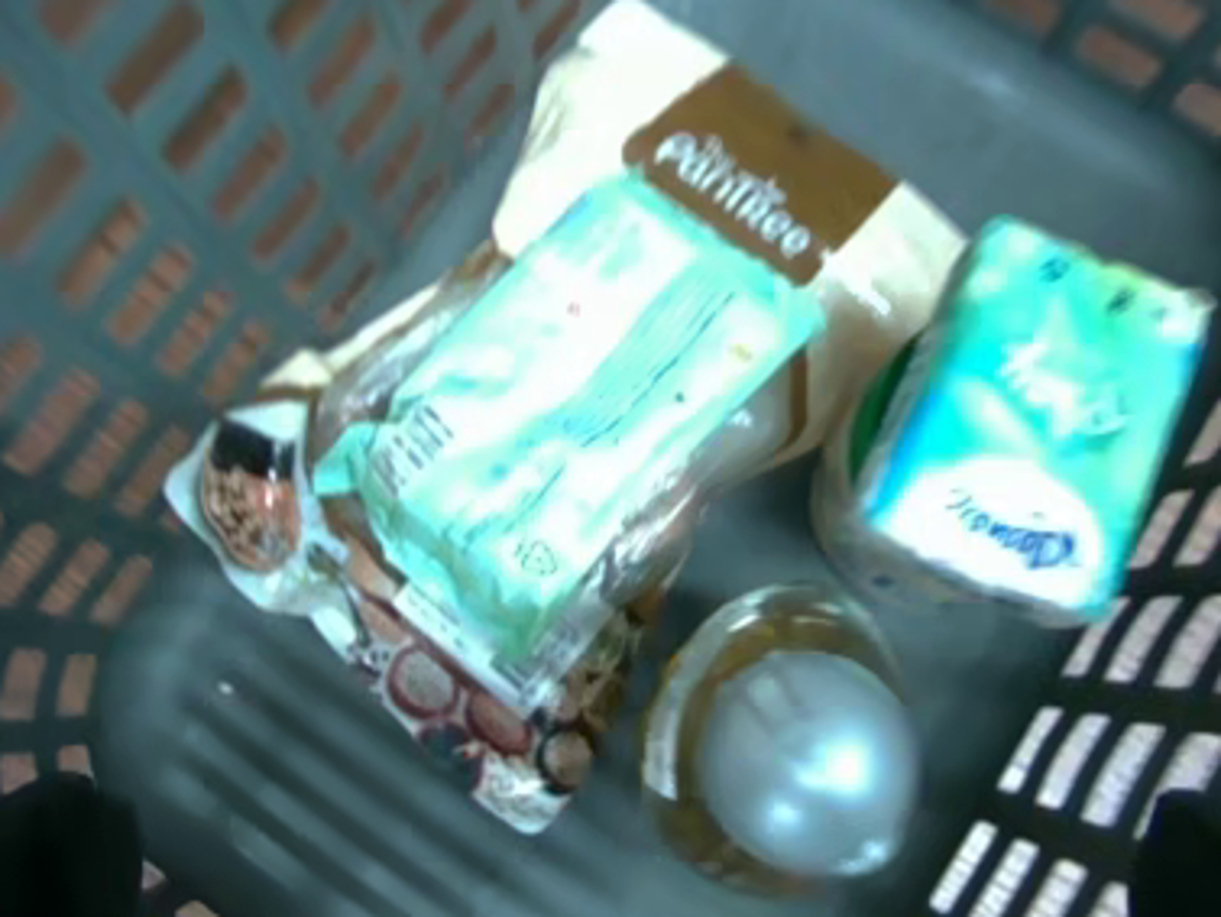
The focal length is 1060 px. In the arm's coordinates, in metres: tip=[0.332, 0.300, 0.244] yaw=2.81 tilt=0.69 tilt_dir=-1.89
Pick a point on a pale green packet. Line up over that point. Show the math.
Pale green packet: at (565, 400)
Where the gripper would land: (624, 754)
Error right in the picture ≈ -0.017 m
Error up in the picture ≈ 0.092 m
Picture right, in the arm's axes = (cos(yaw), sin(yaw)) = (cos(2.81), sin(2.81)) = (-0.946, 0.326)
Picture up, in the arm's axes = (-sin(yaw), cos(yaw)) = (-0.326, -0.946)
Move = error right * picture right + error up * picture up = -0.017 * (-0.946, 0.326) + 0.092 * (-0.326, -0.946) = (-0.014, -0.093) m
Goal = tip + move = (0.332, 0.300) + (-0.014, -0.093) = (0.318, 0.207) m
Length of the move = sqrt((-0.014)^2 + (-0.093)^2) = 0.094 m
Lined up already (within 0.02 m)? 0.094 >= 0.02, so no
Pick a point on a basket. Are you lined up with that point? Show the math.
Basket: at (46, 137)
Where the gripper would land: (624, 754)
Error right in the picture ≈ -0.107 m
Error up in the picture ≈ 0.112 m
Picture right, in the arm's axes = (cos(yaw), sin(yaw)) = (cos(2.81), sin(2.81)) = (-0.946, 0.326)
Picture up, in the arm's axes = (-sin(yaw), cos(yaw)) = (-0.326, -0.946)
Move = error right * picture right + error up * picture up = -0.107 * (-0.946, 0.326) + 0.112 * (-0.326, -0.946) = (0.065, -0.141) m
Goal = tip + move = (0.332, 0.300) + (0.065, -0.141) = (0.397, 0.159) m
Length of the move = sqrt(0.065^2 + (-0.141)^2) = 0.155 m
Lined up (within 0.02 m)? 0.155 >= 0.02, so no
